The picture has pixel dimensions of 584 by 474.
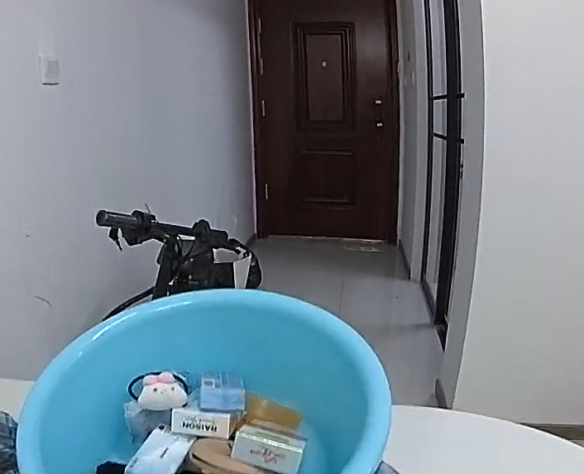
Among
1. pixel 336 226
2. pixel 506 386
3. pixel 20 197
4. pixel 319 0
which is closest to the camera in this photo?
pixel 20 197

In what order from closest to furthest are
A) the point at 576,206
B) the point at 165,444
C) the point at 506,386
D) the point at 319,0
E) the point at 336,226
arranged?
the point at 165,444, the point at 576,206, the point at 506,386, the point at 319,0, the point at 336,226

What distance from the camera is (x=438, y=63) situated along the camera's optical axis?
2.770m

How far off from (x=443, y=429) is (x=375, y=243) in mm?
3821

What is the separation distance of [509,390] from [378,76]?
2973mm

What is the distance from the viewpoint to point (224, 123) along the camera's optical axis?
335.6 cm

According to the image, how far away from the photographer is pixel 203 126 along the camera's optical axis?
9.403 ft

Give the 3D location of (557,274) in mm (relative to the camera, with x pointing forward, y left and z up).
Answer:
(1531, -886, -84)

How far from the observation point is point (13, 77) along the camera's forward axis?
3.839 ft

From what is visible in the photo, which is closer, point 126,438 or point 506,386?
point 126,438

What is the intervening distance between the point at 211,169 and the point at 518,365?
2.123 metres

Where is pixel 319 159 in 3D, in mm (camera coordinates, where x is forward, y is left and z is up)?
(4227, -238, 652)

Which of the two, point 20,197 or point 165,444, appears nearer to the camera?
point 165,444

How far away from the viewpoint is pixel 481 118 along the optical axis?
149.2 cm

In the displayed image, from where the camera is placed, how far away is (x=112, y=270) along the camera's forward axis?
1791mm

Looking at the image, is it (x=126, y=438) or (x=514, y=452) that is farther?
(x=514, y=452)

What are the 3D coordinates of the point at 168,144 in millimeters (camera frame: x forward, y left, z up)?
(2352, 573, 453)

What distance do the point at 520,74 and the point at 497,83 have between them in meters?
0.085

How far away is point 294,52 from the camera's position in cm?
403.3

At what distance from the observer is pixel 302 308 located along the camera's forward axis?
48.7 cm

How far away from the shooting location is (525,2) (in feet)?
4.411

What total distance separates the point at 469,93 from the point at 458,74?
0.871m

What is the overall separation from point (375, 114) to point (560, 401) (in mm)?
2915
